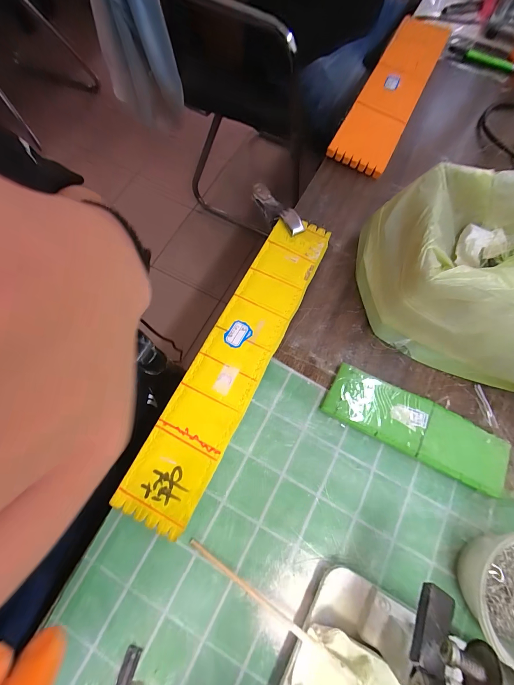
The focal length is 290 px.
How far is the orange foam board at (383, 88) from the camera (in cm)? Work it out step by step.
Edge pixels: (431, 22), (352, 168)
Real size ≈ 25.0 cm
Apparent size = √((431 - 352)² + (168 - 22)²) = 166 px
Distance from the camera = focal length · real size / apparent size = 290 · 25.0 / 166 = 43.7 cm
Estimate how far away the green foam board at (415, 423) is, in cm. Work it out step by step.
Edge pixels: (330, 384), (507, 472)
Real size ≈ 19.8 cm
Apparent size = √((507 - 330)² + (472 - 384)²) = 198 px
Distance from the camera = focal length · real size / apparent size = 290 · 19.8 / 198 = 29.0 cm
